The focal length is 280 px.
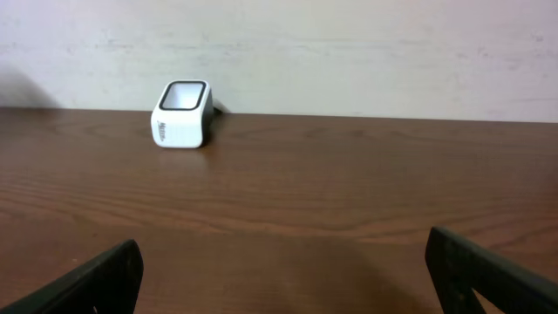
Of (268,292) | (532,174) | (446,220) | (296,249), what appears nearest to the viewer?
(268,292)

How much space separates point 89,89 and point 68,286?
0.708 m

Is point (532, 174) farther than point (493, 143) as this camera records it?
No

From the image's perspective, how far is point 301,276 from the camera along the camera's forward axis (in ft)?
0.904

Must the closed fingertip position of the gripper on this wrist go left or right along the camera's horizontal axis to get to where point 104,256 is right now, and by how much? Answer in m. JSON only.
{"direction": "left", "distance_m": 0.048}

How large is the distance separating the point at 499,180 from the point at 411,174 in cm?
12.3

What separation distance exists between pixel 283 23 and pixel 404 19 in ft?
0.701

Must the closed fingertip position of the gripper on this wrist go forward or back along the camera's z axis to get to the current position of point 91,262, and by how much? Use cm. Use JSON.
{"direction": "back", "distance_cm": 2.0}

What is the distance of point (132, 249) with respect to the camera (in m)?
0.089

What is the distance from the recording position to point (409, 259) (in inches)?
11.42

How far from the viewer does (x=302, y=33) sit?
0.526m

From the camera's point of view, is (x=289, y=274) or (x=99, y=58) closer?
(x=289, y=274)

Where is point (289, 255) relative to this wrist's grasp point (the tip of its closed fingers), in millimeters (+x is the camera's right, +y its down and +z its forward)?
(14, 70, 201)

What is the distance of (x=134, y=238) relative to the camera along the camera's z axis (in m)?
0.319

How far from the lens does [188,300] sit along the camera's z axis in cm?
25.5

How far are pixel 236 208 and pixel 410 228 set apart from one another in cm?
20.9

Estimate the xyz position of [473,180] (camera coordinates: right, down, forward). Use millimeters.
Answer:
(284, 36, 404)

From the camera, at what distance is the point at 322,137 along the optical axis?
525mm

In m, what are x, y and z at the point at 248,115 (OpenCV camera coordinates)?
(-0.061, -0.087, 0.613)

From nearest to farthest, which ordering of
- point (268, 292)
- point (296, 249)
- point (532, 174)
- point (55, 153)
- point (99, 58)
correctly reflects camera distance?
point (268, 292) → point (296, 249) → point (532, 174) → point (55, 153) → point (99, 58)

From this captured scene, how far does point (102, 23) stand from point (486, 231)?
28.57 inches

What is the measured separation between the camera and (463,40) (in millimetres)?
502

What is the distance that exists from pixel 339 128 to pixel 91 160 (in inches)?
17.45

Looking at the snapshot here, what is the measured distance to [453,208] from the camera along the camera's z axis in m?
0.356

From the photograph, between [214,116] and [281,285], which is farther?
[214,116]

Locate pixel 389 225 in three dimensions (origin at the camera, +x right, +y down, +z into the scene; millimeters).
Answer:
(133, 82, 332)

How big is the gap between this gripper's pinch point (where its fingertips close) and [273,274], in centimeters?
20.0
